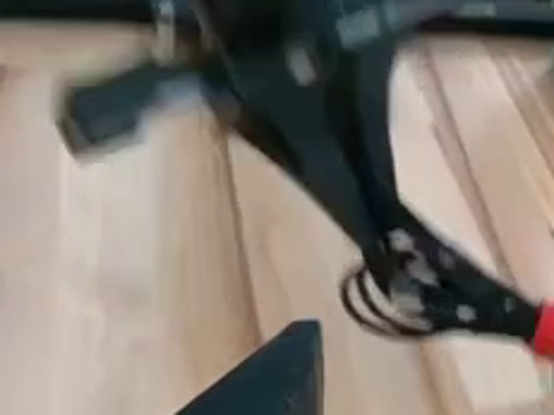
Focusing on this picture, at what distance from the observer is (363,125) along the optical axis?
0.989 ft

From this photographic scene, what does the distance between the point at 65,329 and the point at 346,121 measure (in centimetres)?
16.8

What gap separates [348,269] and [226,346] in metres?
0.08

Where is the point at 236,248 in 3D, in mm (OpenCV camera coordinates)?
(-20, 22, 418)

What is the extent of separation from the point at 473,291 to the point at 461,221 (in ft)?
0.46

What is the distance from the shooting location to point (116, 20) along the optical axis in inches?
21.40

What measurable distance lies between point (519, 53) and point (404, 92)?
120 mm

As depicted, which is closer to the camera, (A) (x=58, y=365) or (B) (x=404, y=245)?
(B) (x=404, y=245)

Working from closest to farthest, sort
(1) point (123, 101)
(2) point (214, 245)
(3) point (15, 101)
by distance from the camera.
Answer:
(1) point (123, 101) < (2) point (214, 245) < (3) point (15, 101)

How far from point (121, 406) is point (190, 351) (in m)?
0.04

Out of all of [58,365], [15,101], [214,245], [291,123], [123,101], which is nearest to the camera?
[123,101]

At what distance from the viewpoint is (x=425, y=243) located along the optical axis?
0.32 metres

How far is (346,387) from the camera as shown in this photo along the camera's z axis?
36.6 cm

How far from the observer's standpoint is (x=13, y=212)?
0.42 m

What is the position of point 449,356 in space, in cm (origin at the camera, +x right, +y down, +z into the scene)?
(8.7, 7.5, 38.4)

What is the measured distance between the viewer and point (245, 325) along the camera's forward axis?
38.4 centimetres

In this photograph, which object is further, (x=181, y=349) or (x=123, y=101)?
(x=181, y=349)

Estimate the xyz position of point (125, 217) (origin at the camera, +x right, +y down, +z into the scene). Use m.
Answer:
(-0.078, 0.005, 0.425)

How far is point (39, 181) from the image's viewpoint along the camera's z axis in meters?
0.44

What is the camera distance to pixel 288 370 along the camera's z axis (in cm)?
8.8

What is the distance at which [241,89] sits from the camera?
0.29m

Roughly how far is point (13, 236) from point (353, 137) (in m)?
0.20
